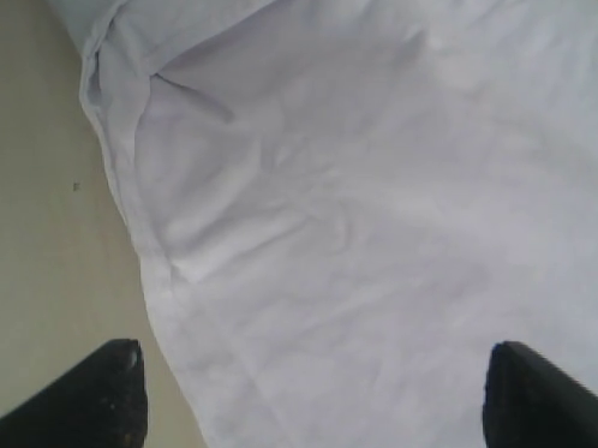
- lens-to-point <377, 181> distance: 25.2 centimeters
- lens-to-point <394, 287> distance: 23.3 centimeters
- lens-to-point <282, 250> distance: 25.5 centimeters
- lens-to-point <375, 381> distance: 22.3 centimeters
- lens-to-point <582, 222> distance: 21.8 centimeters
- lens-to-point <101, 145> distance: 30.0 centimeters
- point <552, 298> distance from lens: 21.3 centimeters
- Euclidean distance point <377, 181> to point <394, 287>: 4.7 centimeters
